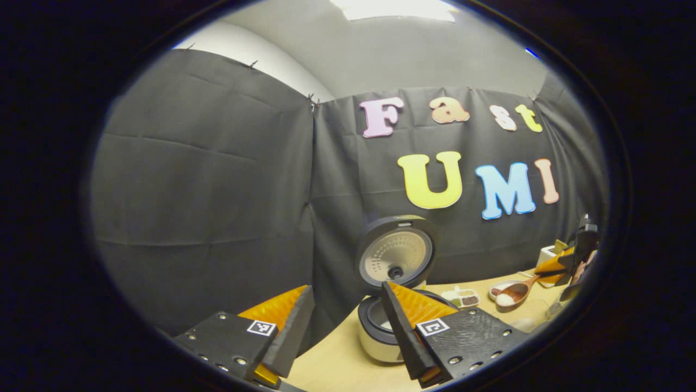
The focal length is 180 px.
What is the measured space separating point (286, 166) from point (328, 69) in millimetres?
2523

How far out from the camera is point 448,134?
0.84 metres

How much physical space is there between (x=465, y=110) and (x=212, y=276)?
1.69 meters

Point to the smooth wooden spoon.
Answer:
[514, 293]

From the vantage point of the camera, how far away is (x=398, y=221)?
0.39m

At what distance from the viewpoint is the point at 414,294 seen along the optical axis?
0.393ft

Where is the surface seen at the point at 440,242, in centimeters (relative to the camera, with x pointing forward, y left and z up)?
(77.7, -47.8, -25.6)

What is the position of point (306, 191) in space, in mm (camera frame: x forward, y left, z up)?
(1036, 253, 47)

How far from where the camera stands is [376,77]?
2136 mm

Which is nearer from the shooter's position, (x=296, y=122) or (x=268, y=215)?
(x=268, y=215)

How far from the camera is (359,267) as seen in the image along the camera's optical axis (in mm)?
381

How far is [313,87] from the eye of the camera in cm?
222.0

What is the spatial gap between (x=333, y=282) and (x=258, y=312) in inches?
38.63

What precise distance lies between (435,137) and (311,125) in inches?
35.03

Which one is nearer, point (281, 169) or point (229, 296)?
point (229, 296)

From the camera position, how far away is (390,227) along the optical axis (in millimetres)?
386

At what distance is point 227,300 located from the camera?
0.47 metres

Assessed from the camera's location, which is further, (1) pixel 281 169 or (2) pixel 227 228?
(1) pixel 281 169
